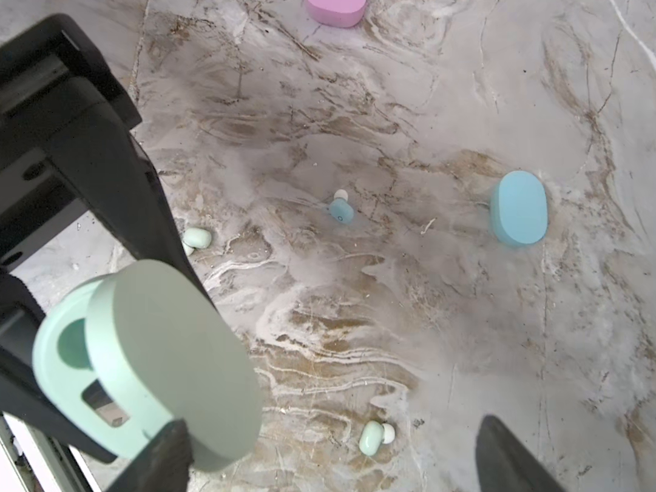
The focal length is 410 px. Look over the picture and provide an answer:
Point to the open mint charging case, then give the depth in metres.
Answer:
(162, 351), 0.104 metres

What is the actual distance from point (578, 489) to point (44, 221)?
379mm

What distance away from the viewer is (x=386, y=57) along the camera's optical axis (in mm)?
381

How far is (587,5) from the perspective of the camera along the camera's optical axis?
0.403m

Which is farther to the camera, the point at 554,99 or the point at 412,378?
the point at 554,99

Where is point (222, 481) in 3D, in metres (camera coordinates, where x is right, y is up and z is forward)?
(-0.076, -0.157, 0.310)

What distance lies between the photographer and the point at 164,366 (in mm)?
102

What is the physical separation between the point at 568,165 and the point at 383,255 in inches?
7.53

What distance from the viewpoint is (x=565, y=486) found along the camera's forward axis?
1.041 feet

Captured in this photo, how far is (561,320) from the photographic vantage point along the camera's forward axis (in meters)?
0.340

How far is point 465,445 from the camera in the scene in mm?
320

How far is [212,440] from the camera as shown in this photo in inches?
4.08

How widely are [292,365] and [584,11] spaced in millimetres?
437

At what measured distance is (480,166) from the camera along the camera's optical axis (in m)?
0.363

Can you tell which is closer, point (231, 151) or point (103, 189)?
point (103, 189)

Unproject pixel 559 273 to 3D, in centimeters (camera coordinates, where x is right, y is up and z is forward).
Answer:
(19.8, -2.1, 34.8)

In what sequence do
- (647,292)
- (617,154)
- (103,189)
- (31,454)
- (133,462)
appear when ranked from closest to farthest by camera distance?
(133,462) < (103,189) < (31,454) < (647,292) < (617,154)
